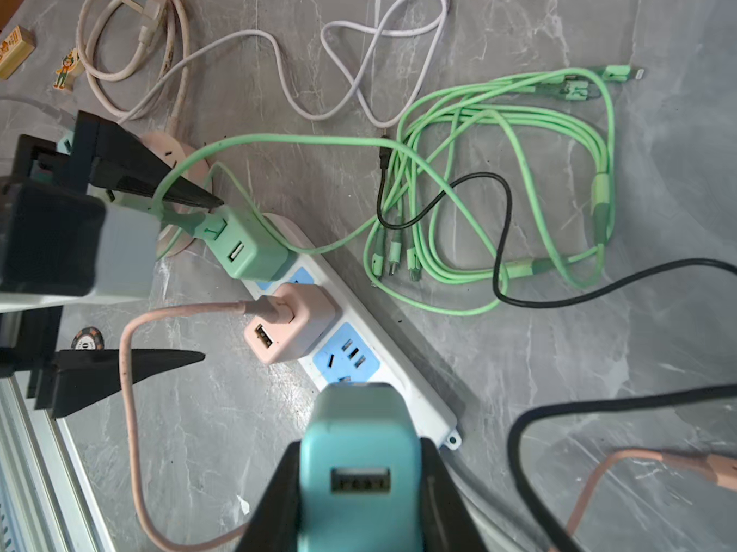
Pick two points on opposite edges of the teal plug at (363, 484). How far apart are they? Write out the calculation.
Physical span ≈ 2.5 cm
Endpoints: (300, 484), (419, 484)
Span in the image = 419 - 300 = 119 px
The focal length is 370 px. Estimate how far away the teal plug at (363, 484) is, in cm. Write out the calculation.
Depth = focal length * physical span / span in the image = 370 * 2.5 / 119 = 7.8 cm
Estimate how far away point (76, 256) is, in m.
0.114
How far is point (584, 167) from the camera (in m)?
0.229
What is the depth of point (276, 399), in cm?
27.2
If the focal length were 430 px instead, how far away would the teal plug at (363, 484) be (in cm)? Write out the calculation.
Depth = focal length * physical span / span in the image = 430 * 2.5 / 119 = 9.0 cm
